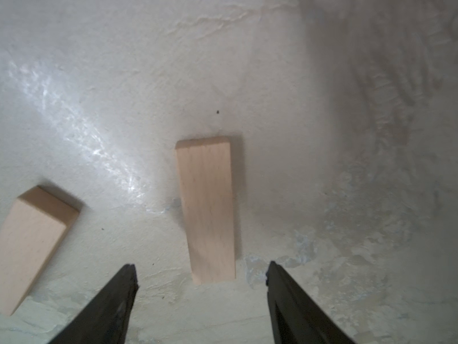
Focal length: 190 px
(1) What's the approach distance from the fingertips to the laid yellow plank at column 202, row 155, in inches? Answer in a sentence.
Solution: The along-axis distance from the fingertips to the laid yellow plank at column 202, row 155 works out to 1.3 in.
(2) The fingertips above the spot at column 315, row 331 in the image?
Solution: Yes.
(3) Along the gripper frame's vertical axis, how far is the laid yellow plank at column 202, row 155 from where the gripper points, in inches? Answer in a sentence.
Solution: For the arm to point straight at the laid yellow plank at column 202, row 155, its up/down shift in the tool frame is 1.9 in up.
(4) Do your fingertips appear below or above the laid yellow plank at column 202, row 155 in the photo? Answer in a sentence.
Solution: In the photo, the fingertips are below the laid yellow plank at column 202, row 155.
